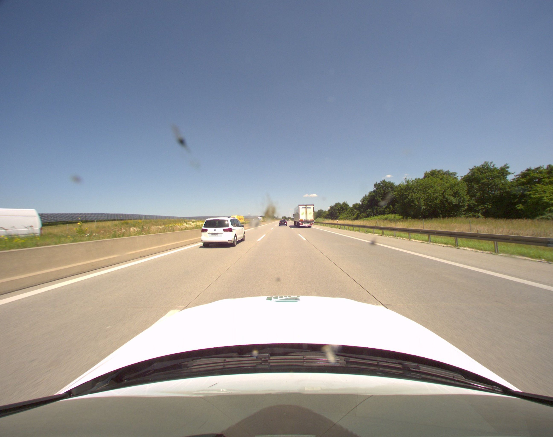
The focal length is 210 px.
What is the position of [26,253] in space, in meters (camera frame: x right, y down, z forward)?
(-6.10, 0.85, 4.98)

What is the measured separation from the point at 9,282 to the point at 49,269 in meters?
0.82

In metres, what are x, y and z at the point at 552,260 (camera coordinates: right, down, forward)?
(9.41, 1.47, 7.14)

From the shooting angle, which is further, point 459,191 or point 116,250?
point 459,191

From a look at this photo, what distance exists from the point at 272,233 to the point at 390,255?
15.0 metres

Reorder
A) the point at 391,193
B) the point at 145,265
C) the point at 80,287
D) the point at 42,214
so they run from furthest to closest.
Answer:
the point at 391,193
the point at 42,214
the point at 145,265
the point at 80,287

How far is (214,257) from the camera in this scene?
830 centimetres

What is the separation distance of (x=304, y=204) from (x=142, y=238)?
27.4 m

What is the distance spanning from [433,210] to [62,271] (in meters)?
44.6

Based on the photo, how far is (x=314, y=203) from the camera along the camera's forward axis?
113 feet

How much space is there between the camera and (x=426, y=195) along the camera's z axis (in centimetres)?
3326

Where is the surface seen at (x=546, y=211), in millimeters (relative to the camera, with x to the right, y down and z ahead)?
(33383, -709, 25905)

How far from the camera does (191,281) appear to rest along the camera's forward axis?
5.11 meters

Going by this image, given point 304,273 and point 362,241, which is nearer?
point 304,273

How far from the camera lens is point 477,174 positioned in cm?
3311

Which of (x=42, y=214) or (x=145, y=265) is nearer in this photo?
(x=145, y=265)

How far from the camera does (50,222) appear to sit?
41.1 feet

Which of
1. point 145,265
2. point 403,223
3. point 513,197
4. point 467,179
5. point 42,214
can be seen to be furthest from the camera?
point 467,179

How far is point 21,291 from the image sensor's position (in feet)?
15.3

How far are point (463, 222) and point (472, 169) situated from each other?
15.2 metres

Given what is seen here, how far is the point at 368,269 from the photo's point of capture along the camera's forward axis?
608 cm

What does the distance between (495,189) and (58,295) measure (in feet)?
156

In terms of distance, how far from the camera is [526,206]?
27.8 metres
